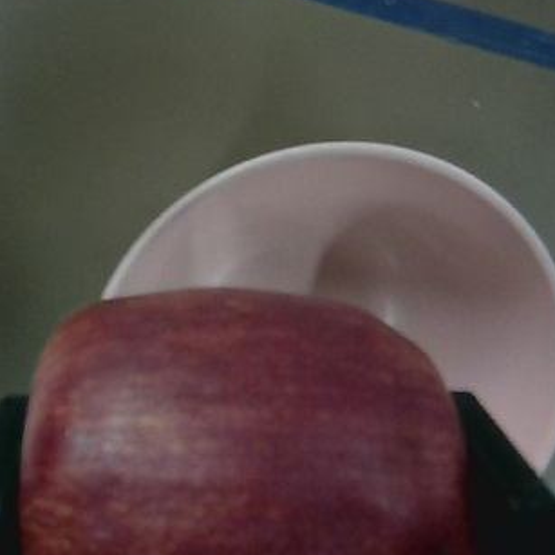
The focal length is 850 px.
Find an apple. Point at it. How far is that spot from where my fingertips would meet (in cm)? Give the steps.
Where the fingertips would meet: pixel (234, 439), depth ≈ 15.9 cm
Apple: pixel (241, 481), depth ≈ 11.7 cm
Ahead = object depth - fingertip depth = 11.7 - 15.9 = -4.2 cm
Right of the fingertips ≈ -0.2 cm
Down from the fingertips ≈ -0.4 cm
Straight-line distance = sqrt(ahead^2 + right^2 + down^2) = sqrt((-4.2)^2 + (-0.2)^2 + (-0.4)^2) = 4.2 cm
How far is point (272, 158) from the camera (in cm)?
19.2
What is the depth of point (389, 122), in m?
0.25
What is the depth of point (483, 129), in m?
0.25
